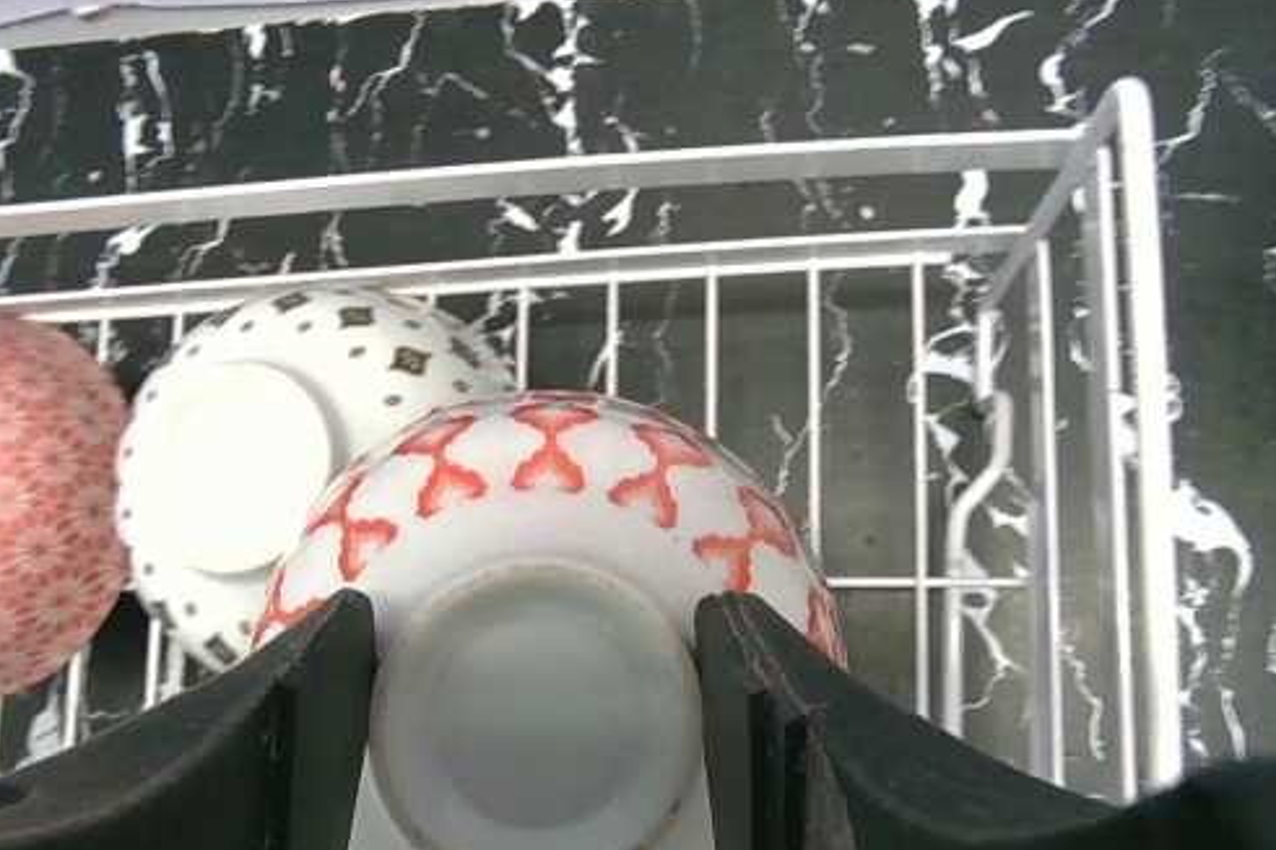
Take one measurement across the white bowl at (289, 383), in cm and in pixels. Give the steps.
True span ≈ 9.4 cm
Opposite edges: (134, 574), (409, 301)
Apparent span = √((409 - 134)² + (574 - 301)²) = 387 px
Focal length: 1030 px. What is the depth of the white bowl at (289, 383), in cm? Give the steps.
Depth = focal length × true span / apparent span = 1030 × 9.4 / 387 = 25.0 cm
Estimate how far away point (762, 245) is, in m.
0.259
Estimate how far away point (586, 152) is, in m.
0.333
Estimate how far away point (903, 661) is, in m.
0.295
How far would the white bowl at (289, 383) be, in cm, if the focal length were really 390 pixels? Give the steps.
Depth = focal length × true span / apparent span = 390 × 9.4 / 387 = 9.5 cm
